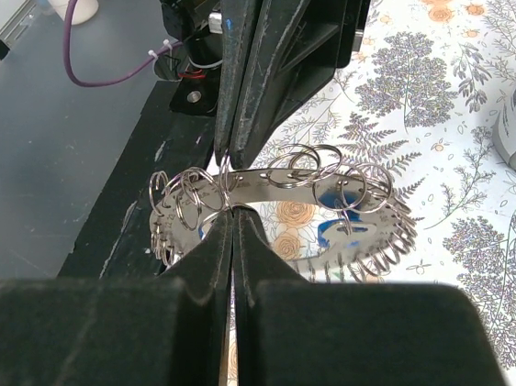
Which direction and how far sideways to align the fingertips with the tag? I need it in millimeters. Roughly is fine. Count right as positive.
238
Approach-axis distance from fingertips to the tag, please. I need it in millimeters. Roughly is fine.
148
